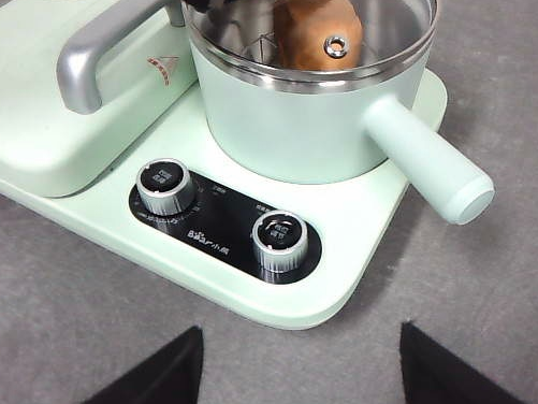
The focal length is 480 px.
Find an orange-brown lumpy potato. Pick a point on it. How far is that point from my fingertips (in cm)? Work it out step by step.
Where the fingertips would meet: at (304, 341), depth ≈ 12.3 cm
Orange-brown lumpy potato: at (316, 27), depth ≈ 29.7 cm
Forward = object depth - fingertip depth = 29.7 - 12.3 = 17.4 cm
Right of the fingertips ≈ 0.8 cm
Down from the fingertips ≈ -15.0 cm
Straight-line distance = √(forward² + right² + down²) = √(17.4² + 0.8² + (-15.0)²) = 23.0 cm
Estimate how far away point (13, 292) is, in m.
0.341
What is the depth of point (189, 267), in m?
0.293
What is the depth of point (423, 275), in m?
0.354
